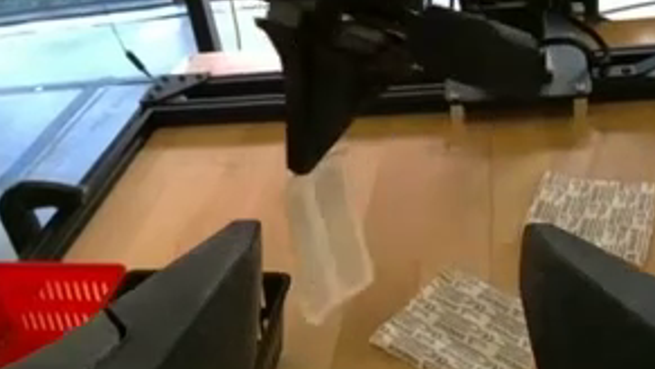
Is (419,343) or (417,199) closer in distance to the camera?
(419,343)

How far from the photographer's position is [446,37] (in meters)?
0.29

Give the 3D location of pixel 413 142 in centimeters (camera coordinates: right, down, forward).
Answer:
(7.5, -3.8, 64.2)

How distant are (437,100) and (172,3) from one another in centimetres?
292.0

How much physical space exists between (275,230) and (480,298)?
6.78 inches

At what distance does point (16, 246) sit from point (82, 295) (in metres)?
0.19

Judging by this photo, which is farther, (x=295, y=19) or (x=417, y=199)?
(x=417, y=199)

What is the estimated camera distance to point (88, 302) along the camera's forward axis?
19.14 inches

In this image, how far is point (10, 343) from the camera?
50.7 centimetres

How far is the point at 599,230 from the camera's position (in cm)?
50.6

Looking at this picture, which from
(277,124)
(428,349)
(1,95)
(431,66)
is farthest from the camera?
(1,95)

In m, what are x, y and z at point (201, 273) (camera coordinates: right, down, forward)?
(-0.015, 0.010, 0.085)

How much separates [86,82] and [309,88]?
278.7 cm

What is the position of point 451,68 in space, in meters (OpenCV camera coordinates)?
(0.051, -0.048, 0.298)

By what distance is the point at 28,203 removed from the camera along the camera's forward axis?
61.9 cm

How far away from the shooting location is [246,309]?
93 millimetres

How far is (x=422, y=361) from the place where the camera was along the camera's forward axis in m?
0.44

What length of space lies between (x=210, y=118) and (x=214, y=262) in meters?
0.66

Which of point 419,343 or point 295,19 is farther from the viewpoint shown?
point 419,343

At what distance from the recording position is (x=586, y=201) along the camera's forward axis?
1.752 ft

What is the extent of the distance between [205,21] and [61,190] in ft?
5.52

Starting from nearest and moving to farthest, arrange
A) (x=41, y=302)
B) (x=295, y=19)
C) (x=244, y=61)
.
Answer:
(x=295, y=19) → (x=41, y=302) → (x=244, y=61)

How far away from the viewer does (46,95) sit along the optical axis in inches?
113.48
